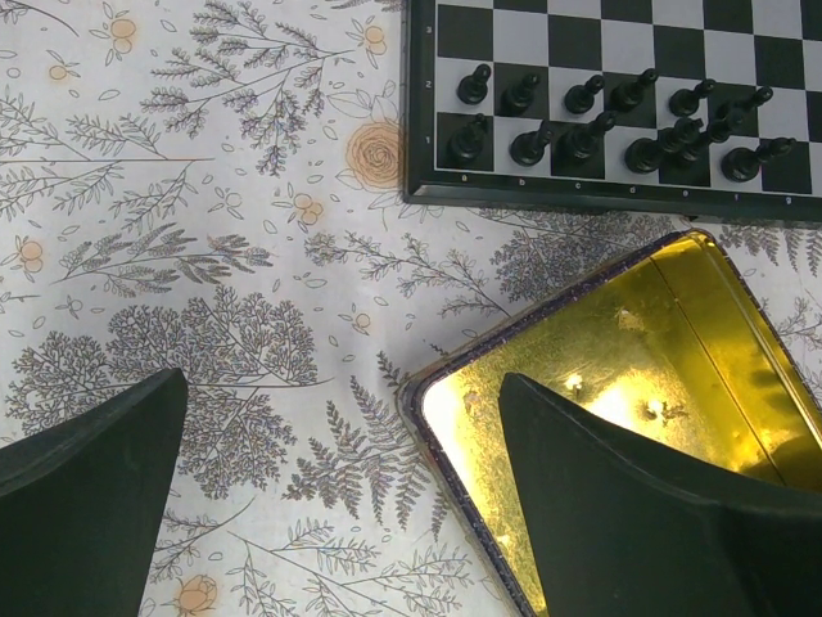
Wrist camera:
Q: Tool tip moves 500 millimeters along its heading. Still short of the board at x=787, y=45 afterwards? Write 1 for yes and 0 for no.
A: 0
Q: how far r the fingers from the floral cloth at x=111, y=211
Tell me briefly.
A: Around 201 millimeters to the floral cloth.
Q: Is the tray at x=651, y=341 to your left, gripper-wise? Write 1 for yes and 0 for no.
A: 0
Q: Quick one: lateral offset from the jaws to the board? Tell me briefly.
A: That's 259 millimeters to the right.
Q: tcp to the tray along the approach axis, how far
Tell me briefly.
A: 105 millimeters more.
